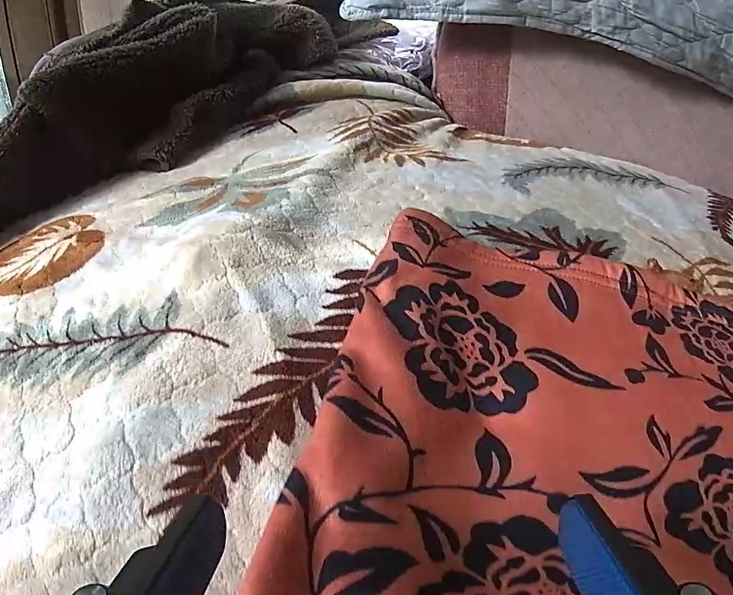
1. Which object has the greater depth, the spot at pixel (691,544) or the spot at pixel (525,39)?
Options: the spot at pixel (691,544) | the spot at pixel (525,39)
the spot at pixel (525,39)
2. Who's closer to the camera, the spot at pixel (557,3) or the spot at pixel (21,594)?
Options: the spot at pixel (557,3) | the spot at pixel (21,594)
the spot at pixel (21,594)
3. Of the spot at pixel (30,409) and the spot at pixel (298,577), which has the smaller depth?
Options: the spot at pixel (298,577) | the spot at pixel (30,409)
the spot at pixel (298,577)
4. How long would a straight line from the spot at pixel (557,3) to the spot at pixel (435,119) be?
Options: 34cm | 84cm | 22cm | 54cm
22cm
5. Please give distance of the spot at pixel (298,577) from the spot at pixel (21,594).
Options: 19cm | 13cm | 9cm | 6cm
13cm
6. depth of the spot at pixel (435,119)
Options: 57cm | 84cm
57cm
7. Work out how far the spot at pixel (691,544) is from the spot at pixel (30,409).
Options: 61cm | 115cm | 17cm | 32cm
32cm
